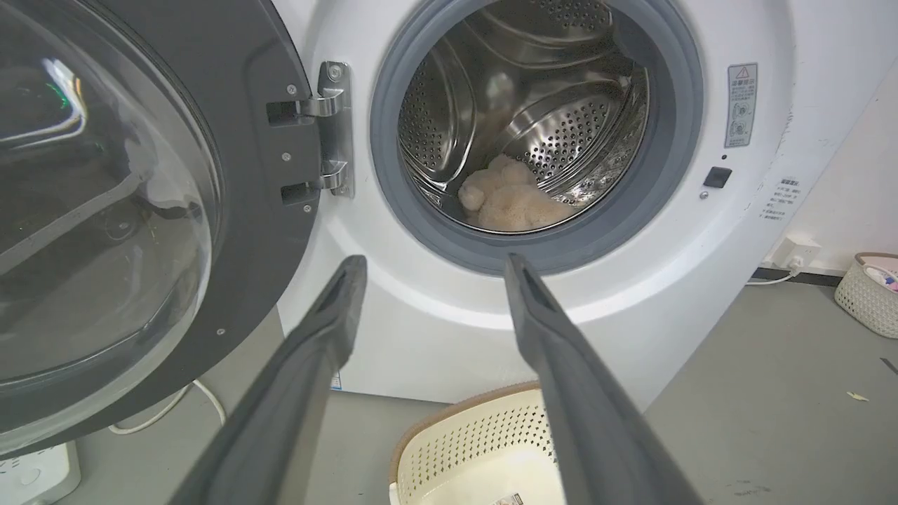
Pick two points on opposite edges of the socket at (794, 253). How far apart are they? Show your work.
Real size ~ 10.6 cm
Edge pixels: (784, 268), (806, 238)
Apparent size = sqrt((806 - 784)**2 + (268 - 238)**2) = 37 px
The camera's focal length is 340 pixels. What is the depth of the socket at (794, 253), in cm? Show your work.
Depth = focal length * real size / apparent size = 340 * 10.6 / 37 = 97.4 cm
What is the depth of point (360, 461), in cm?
53.9
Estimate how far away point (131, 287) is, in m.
0.277
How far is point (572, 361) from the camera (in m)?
0.069
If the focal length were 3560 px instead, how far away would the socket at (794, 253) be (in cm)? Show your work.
Depth = focal length * real size / apparent size = 3560 * 10.6 / 37 = 1019.9 cm
